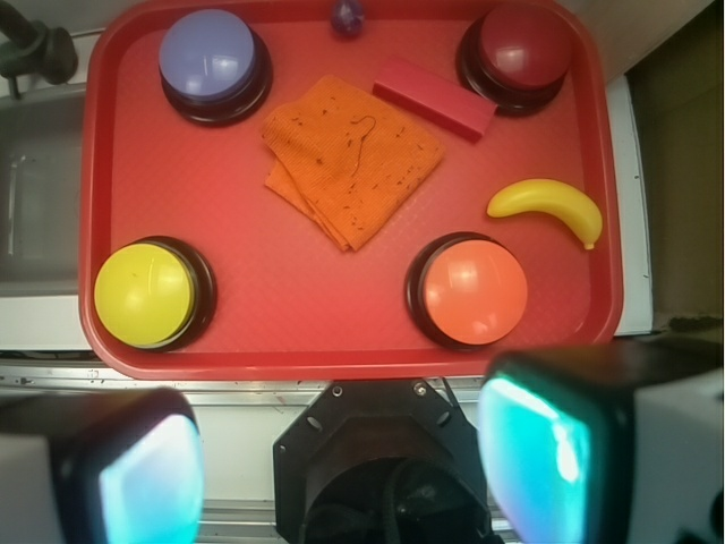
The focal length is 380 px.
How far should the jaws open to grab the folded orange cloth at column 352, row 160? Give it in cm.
11.3 cm.

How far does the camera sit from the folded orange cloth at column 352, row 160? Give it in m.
0.277 m.

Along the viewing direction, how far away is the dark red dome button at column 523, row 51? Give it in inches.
10.4 in.

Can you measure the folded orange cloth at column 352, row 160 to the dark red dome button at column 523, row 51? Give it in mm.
150 mm.

